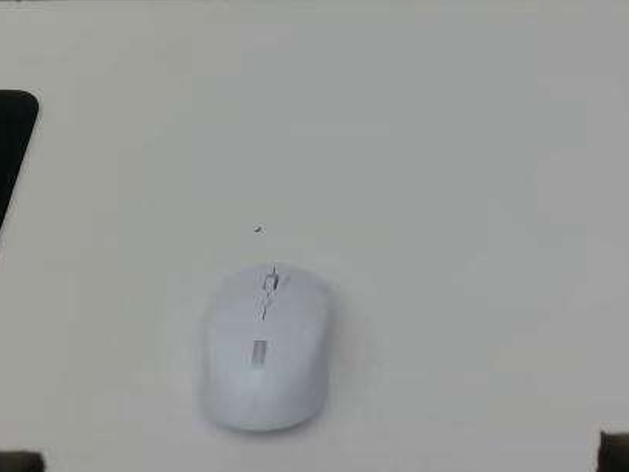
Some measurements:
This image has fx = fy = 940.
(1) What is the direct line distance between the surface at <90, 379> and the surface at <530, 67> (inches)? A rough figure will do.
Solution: 14 inches
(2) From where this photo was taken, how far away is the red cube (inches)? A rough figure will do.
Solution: not in view
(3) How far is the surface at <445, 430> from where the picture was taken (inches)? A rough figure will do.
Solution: 17 inches
